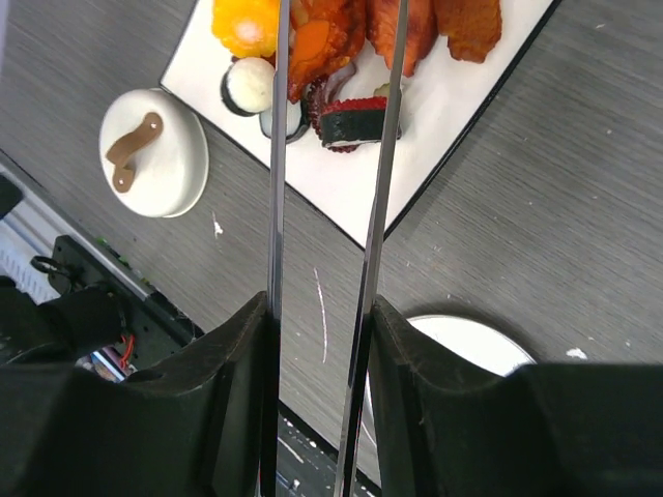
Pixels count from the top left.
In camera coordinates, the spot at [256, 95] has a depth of 24.0 cm.
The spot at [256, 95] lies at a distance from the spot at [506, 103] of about 14.6 cm.
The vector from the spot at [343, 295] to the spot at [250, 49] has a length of 18.0 cm.
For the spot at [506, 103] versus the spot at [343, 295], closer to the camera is the spot at [506, 103].
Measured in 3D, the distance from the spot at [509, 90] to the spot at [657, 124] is 7.5 cm.
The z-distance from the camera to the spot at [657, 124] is 20.8 cm.
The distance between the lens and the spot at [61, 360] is 33.8 cm.
